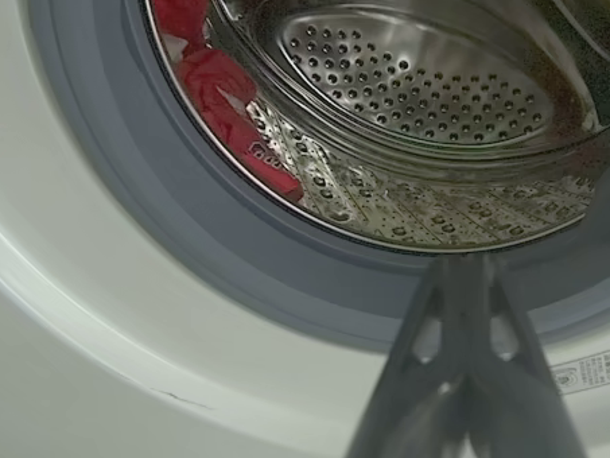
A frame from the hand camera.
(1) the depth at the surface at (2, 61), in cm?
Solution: 34.7 centimeters.
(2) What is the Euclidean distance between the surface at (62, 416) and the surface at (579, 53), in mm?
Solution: 531 millimeters.
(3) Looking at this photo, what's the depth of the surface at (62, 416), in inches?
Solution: 18.1 inches.
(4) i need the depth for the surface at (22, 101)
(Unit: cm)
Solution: 35.7 centimeters.
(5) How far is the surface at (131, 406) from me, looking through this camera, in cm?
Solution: 43.7 centimeters.
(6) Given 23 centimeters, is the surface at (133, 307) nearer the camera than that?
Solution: No.
